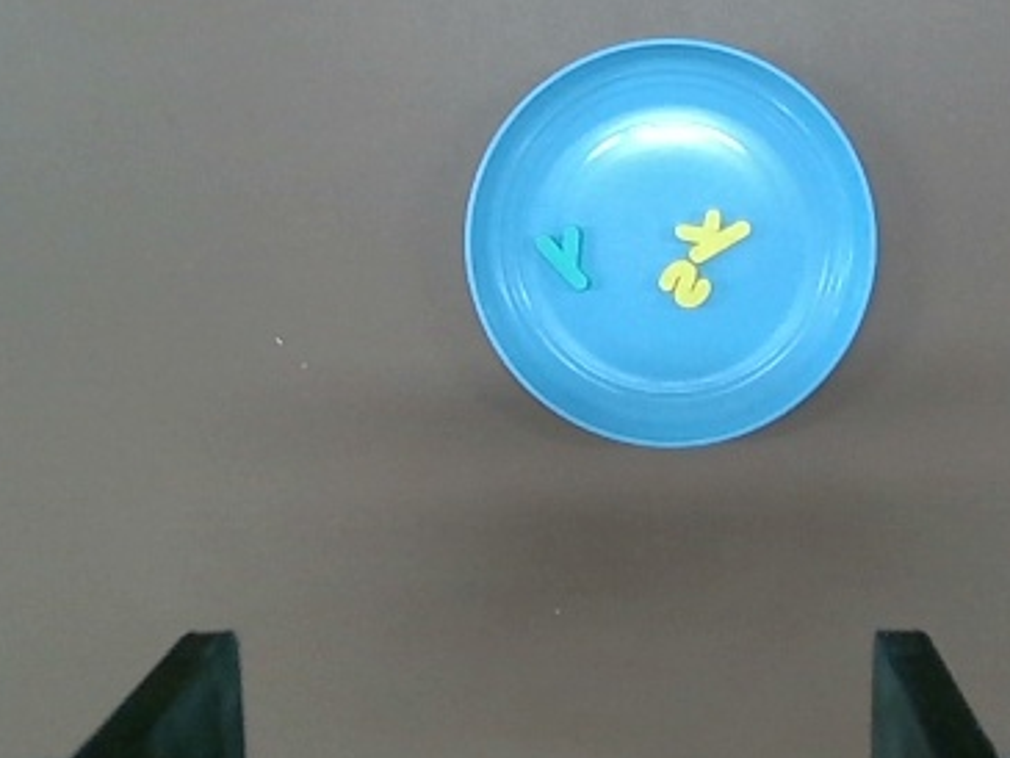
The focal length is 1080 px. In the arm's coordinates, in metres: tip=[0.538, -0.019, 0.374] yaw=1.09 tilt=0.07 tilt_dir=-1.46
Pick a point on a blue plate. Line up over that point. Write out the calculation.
Blue plate: pixel (671, 236)
Going straight down, the gripper lands at: (652, 279)
Offset right in the picture ≈ 0.009 m
Offset up in the picture ≈ 0.021 m
Picture right, in the arm's axes = (cos(yaw), sin(yaw)) = (cos(1.09), sin(1.09)) = (0.462, 0.887)
Picture up, in the arm's axes = (-sin(yaw), cos(yaw)) = (-0.887, 0.462)
Move = offset right * picture right + offset up * picture up = 0.009 * (0.462, 0.887) + 0.021 * (-0.887, 0.462) = (-0.014, 0.018) m
Target = tip + move = (0.538, -0.019) + (-0.014, 0.018) = (0.524, -0.001) m
Distance to move = sqrt((-0.014)^2 + 0.018^2) = 0.023 m
Already lined up (within 0.02 m)? 0.023 >= 0.02, so no
